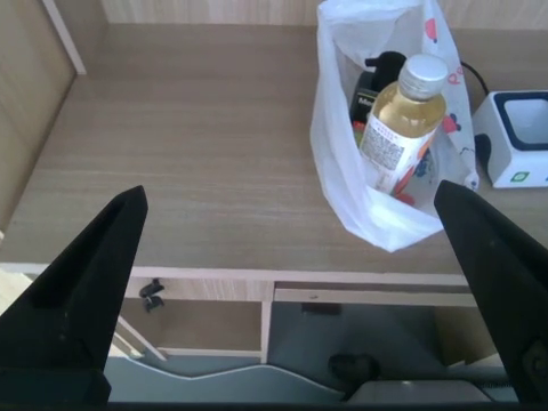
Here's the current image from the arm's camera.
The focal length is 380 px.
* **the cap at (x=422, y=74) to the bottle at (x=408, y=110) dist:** 34 mm
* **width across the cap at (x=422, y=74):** 38 mm
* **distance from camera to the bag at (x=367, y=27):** 514 mm
